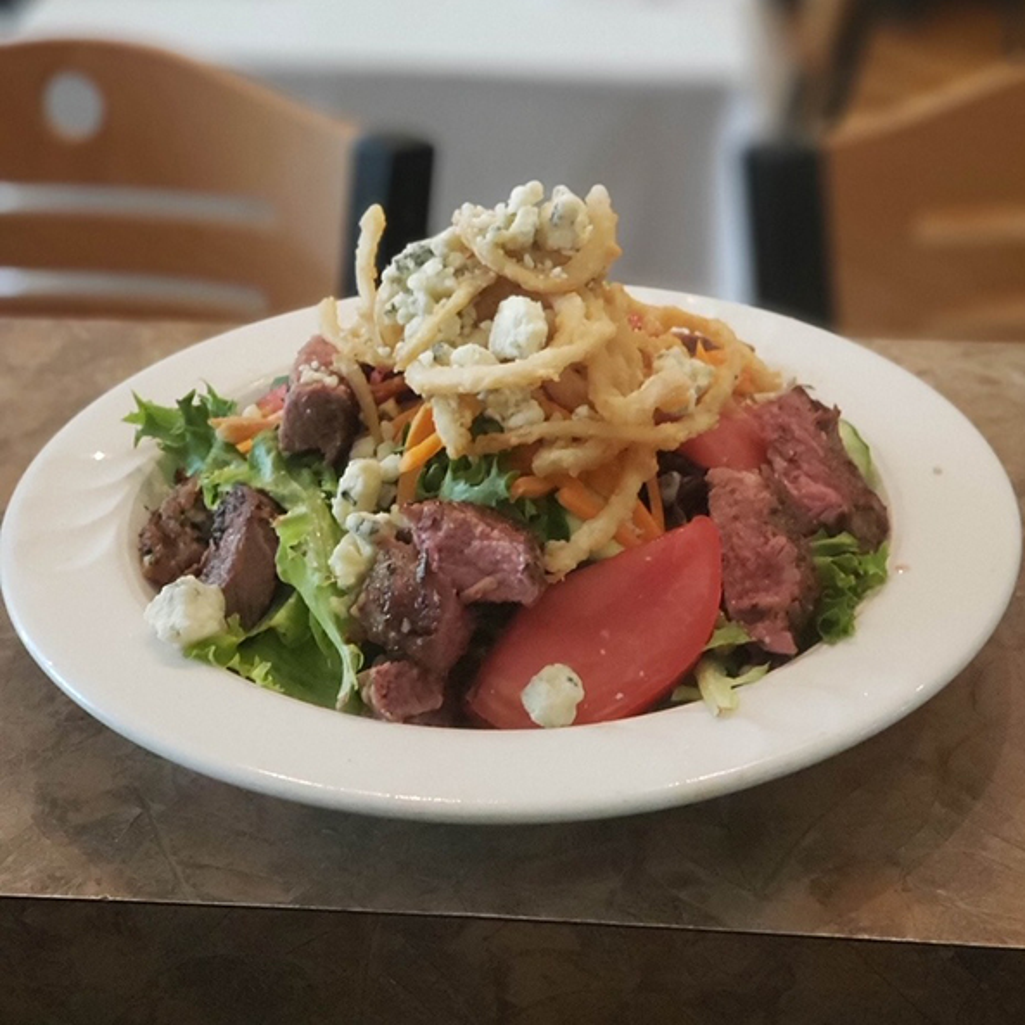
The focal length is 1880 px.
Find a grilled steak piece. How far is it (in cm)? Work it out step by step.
Position in the image: (763, 560)
Edge pixels: (733, 471), (790, 654)
Size in pixels = √((790 - 733)² + (654 - 471)²) = 192 px
Real size ≈ 5.2 cm
Distance = focal length × real size / size in pixels = 1880 × 5.2 / 192 = 50.9 cm
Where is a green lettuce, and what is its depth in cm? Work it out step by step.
Position in the image: (306, 543)
Edge pixels: (265, 432), (355, 692)
Size in pixels = √((355 - 265)² + (692 - 432)²) = 275 px
Real size ≈ 7.6 cm
Distance = focal length × real size / size in pixels = 1880 × 7.6 / 275 = 52.0 cm
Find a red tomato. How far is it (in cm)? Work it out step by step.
Position in the image: (612, 630)
Edge pixels: (472, 714), (721, 564)
Size in pixels = √((721 - 472)² + (714 - 564)²) = 291 px
Real size ≈ 7.7 cm
Distance = focal length × real size / size in pixels = 1880 × 7.7 / 291 = 49.7 cm
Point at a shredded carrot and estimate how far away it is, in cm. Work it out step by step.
Position in the image: (592, 509)
Edge pixels: (560, 486), (638, 543)
Size in pixels = √((638 - 560)² + (543 - 486)²) = 97 px
Real size ≈ 2.6 cm
Distance = focal length × real size / size in pixels = 1880 × 2.6 / 97 = 50.4 cm
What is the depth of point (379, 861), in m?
0.48
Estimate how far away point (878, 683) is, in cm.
47.4
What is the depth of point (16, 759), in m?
0.51
